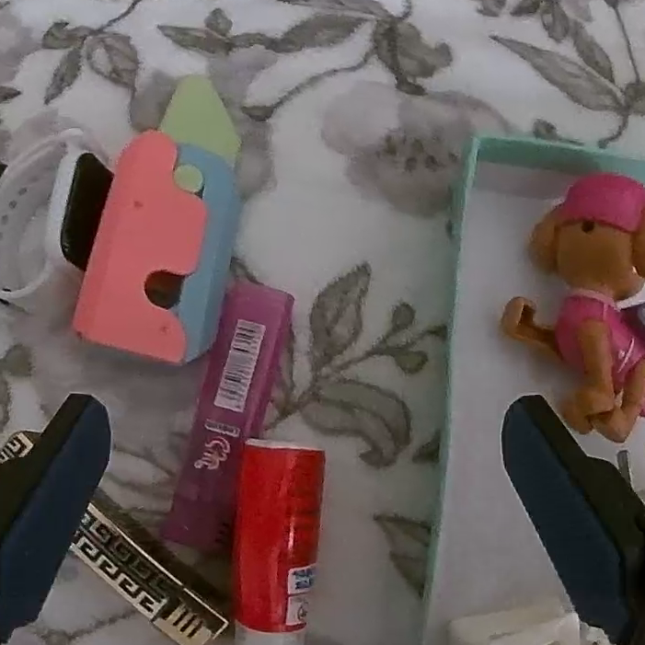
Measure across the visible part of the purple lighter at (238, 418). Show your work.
Actual size ≈ 1.9 cm
Endpoints: (197, 408), (261, 425)
Size in pixels = √((261 − 197)² + (425 − 408)²) = 66 px
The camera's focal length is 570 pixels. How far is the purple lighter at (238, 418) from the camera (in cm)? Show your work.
Depth = focal length × actual size ÷ size in pixels = 570 × 1.9 ÷ 66 = 16.4 cm
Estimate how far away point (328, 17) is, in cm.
22.1
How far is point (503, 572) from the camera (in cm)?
13.9
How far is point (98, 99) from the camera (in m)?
0.207
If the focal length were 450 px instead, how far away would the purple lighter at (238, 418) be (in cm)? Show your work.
Depth = focal length × actual size ÷ size in pixels = 450 × 1.9 ÷ 66 = 13.0 cm
